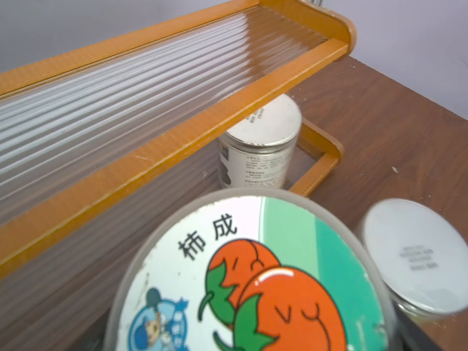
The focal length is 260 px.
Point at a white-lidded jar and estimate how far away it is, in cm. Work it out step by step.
Position in the image: (259, 141)
Edges: (219, 140), (296, 141)
Span in pixels = √((296 - 219)² + (141 - 140)²) = 77 px
True span ≈ 7.3 cm
Depth = focal length · true span / span in pixels = 260 · 7.3 / 77 = 24.6 cm
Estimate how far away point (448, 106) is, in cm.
52.6
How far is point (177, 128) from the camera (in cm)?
16.7
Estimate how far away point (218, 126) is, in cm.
17.3
